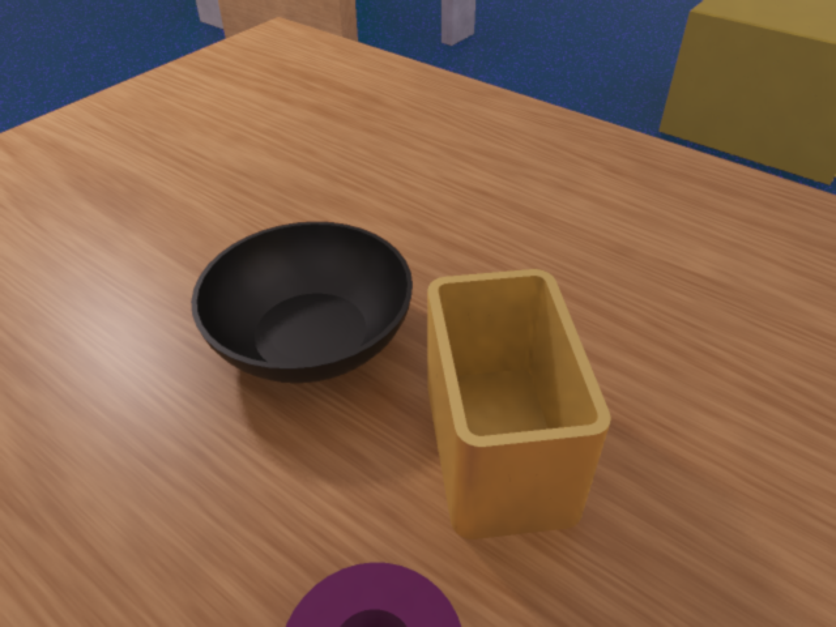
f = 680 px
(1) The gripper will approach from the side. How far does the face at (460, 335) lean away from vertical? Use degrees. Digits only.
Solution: 0
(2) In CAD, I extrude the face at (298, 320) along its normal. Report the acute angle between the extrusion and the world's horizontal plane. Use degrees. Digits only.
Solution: 90
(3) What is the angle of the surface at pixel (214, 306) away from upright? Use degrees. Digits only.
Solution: 29
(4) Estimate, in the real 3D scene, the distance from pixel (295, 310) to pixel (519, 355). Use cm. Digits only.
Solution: 13.8
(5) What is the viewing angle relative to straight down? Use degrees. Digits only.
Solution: 46
